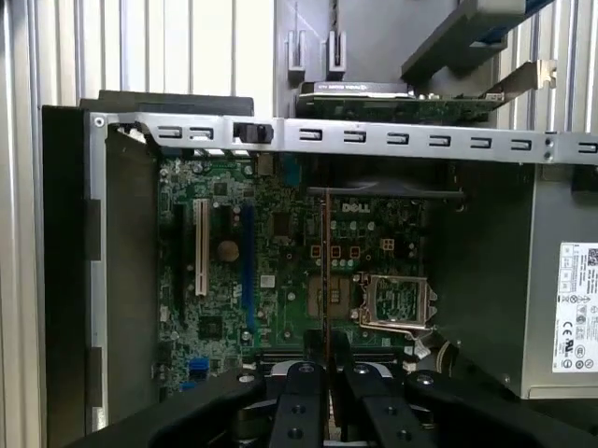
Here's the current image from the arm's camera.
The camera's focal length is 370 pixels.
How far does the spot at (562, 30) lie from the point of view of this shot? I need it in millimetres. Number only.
362
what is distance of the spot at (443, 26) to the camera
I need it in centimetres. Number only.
26
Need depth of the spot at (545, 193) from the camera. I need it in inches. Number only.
8
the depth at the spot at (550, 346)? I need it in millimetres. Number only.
216
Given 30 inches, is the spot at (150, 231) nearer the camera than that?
Yes.
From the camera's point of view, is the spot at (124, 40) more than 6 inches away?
Yes.
